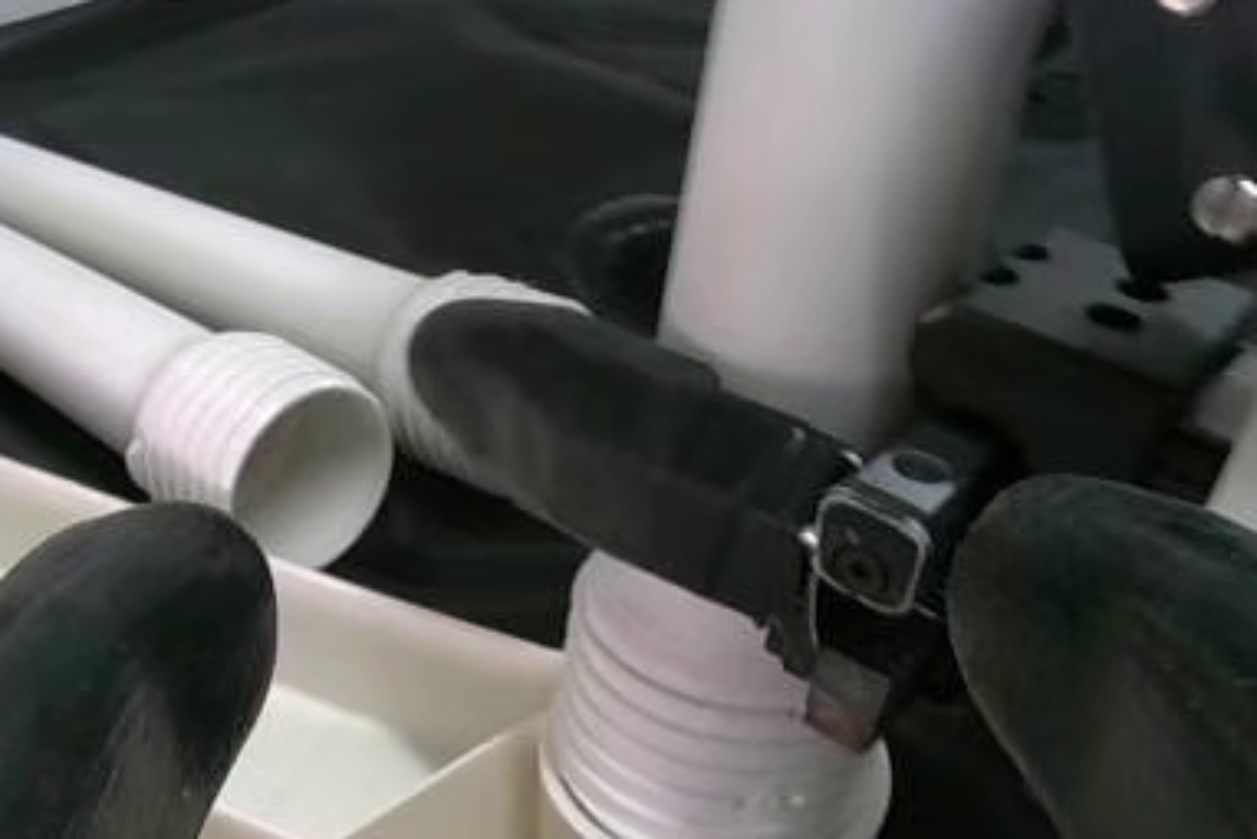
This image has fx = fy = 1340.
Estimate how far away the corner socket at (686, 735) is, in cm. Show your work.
Actual size ≈ 5.3 cm
Edge pixels: (560, 681), (880, 820)
Size in pixels = sqrt((880 - 560)^2 + (820 - 681)^2) = 349 px
Depth = focal length * actual size / size in pixels = 1340 * 5.3 / 349 = 20.3 cm
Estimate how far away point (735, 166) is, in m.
0.15
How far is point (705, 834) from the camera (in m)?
0.19
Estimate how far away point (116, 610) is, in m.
0.08
